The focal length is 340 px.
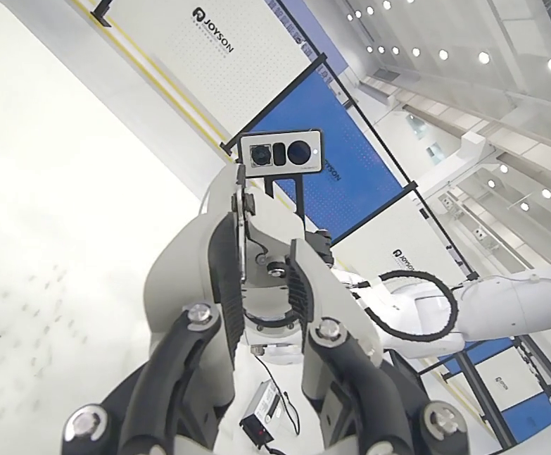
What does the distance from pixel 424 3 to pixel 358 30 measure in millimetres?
2129

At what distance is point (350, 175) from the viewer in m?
3.19

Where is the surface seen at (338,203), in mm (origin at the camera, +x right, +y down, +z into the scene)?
(625, -237, 3345)

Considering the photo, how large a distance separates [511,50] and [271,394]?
430.01 inches

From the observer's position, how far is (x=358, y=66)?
38.402 ft

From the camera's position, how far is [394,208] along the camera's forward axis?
3.31 metres

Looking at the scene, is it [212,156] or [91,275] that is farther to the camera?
[212,156]

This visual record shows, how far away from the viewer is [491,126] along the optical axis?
9278 mm

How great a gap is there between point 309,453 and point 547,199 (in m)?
9.75

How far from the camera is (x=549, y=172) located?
8.15m

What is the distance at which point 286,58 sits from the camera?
2.74 m

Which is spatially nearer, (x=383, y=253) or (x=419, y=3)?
(x=383, y=253)

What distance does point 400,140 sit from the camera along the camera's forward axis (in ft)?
32.42

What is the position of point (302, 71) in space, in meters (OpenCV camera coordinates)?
(0.222, -1.260, 2.784)

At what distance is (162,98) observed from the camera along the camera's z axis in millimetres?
2805

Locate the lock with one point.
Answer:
(243,228)

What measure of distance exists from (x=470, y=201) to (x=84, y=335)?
10409 mm

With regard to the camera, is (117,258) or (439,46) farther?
(439,46)
